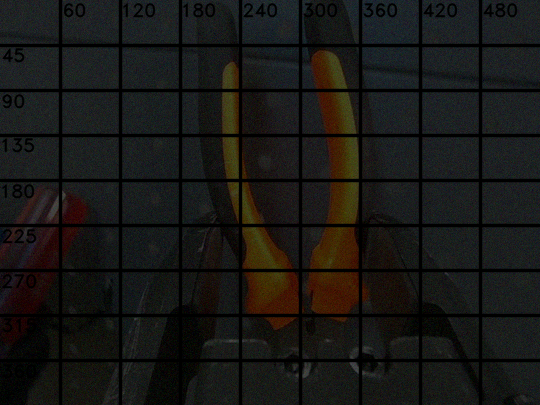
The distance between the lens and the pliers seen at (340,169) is 116 mm.
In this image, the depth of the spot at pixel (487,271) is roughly 113 mm.
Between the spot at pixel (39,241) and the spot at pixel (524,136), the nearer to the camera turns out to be the spot at pixel (524,136).
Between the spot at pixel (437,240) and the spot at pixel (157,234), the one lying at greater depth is the spot at pixel (157,234).
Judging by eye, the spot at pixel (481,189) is 109 mm from the camera.
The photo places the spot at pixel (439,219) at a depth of 114 mm.
